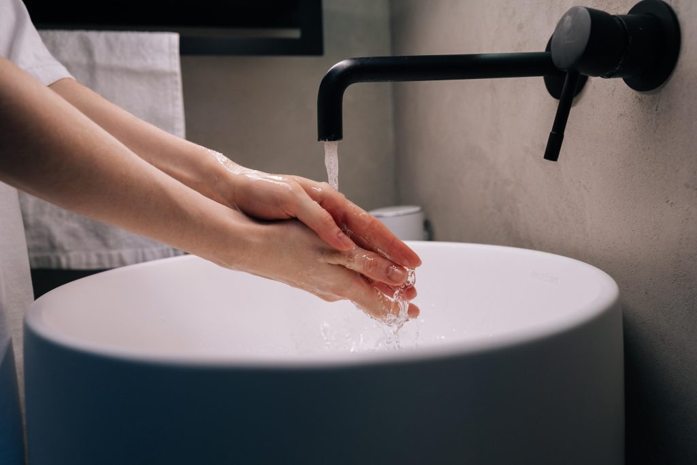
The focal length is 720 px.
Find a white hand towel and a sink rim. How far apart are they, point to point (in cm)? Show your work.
White hand towel: at (133, 91), depth ≈ 100.2 cm
Sink rim: at (342, 357), depth ≈ 43.1 cm
Gap in the image plane ≈ 40.0 cm
Depth gap = 100.2 - 43.1 = 57.1 cm
Straight-line distance = sqrt(gap in the image plane^2 + depth gap^2) = sqrt(40.0^2 + 57.1^2) = 69.7 cm
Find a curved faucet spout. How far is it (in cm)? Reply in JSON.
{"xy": [417, 73], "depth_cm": 58.7}
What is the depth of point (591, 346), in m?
0.481
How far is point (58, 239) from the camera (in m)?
0.982
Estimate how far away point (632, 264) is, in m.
0.640
